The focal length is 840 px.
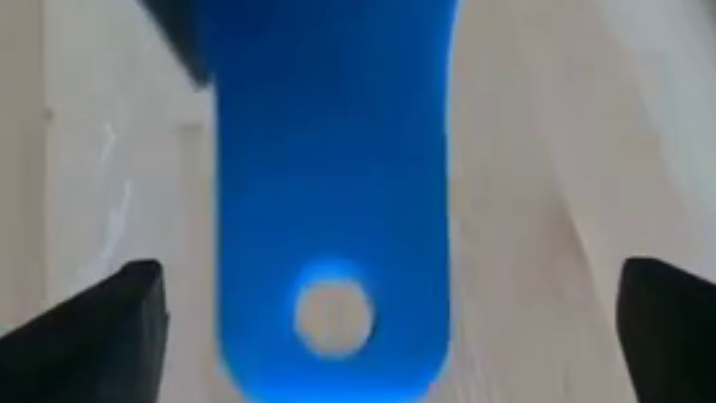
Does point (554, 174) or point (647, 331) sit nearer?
point (647, 331)

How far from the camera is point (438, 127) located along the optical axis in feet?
0.441

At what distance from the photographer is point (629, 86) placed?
35.9 centimetres

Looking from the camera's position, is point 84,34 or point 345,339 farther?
point 84,34

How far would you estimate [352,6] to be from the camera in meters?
0.147

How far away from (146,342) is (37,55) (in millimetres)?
243

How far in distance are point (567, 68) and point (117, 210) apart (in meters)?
0.194

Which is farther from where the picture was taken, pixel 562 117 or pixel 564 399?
pixel 562 117

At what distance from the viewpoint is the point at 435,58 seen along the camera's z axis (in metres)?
0.143

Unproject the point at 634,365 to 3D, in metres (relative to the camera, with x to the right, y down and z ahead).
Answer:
(0.033, 0.020, 0.105)

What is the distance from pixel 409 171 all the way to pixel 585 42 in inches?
10.26

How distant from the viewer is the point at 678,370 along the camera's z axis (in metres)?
0.095

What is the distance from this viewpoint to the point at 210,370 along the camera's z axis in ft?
0.872

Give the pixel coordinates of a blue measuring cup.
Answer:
[332, 120]

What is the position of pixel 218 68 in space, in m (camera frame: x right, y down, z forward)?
(-0.023, -0.022, 0.136)

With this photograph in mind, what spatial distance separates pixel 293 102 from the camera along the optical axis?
5.27 inches

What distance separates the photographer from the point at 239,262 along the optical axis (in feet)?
0.382

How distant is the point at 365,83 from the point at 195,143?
0.175m
